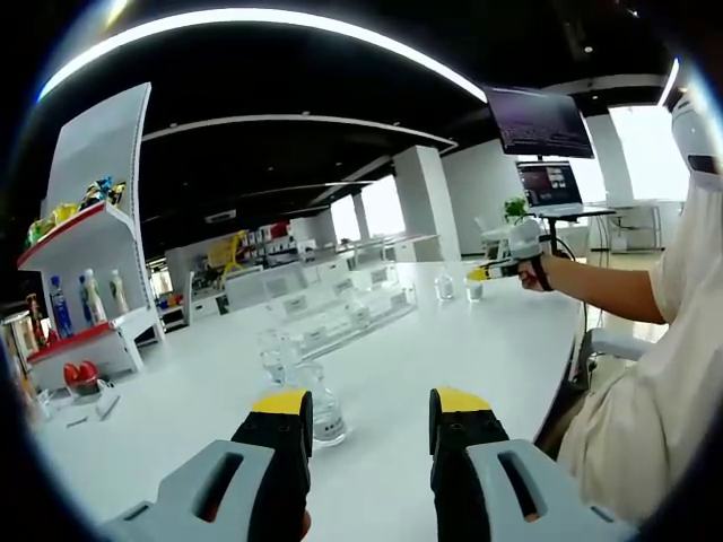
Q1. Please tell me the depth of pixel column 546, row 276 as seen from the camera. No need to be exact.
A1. Approx. 0.38 m.

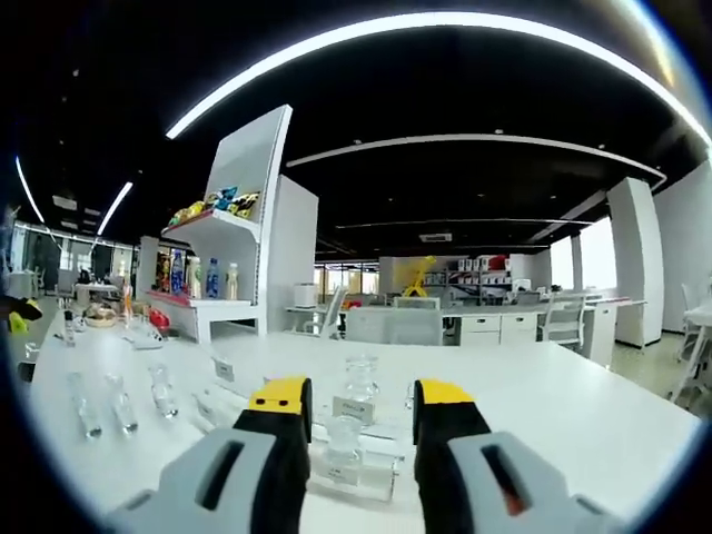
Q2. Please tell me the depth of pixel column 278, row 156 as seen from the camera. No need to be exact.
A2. Approx. 1.15 m.

